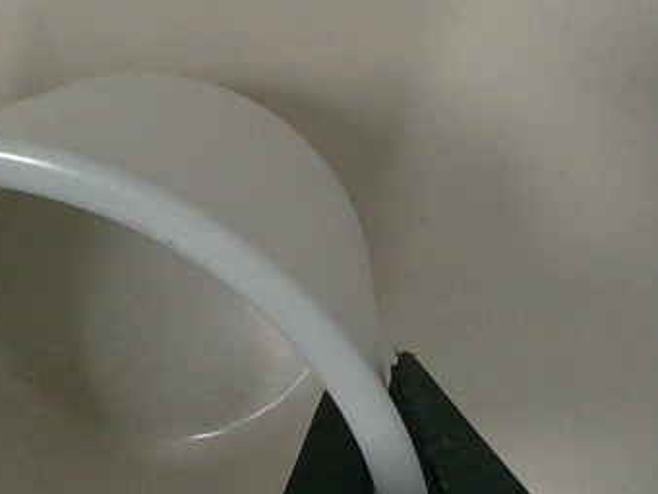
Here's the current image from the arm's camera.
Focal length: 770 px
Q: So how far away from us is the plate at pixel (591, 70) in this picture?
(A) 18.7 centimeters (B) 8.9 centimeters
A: (A) 18.7 centimeters
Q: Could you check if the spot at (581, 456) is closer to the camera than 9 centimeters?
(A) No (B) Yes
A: (A) No
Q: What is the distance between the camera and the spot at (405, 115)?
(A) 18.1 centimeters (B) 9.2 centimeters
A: (A) 18.1 centimeters
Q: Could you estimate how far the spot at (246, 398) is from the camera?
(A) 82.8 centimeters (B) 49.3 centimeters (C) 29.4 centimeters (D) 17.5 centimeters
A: (D) 17.5 centimeters
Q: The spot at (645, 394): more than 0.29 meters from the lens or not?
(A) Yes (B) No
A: (B) No
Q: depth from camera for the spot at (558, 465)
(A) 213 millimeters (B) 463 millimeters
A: (A) 213 millimeters
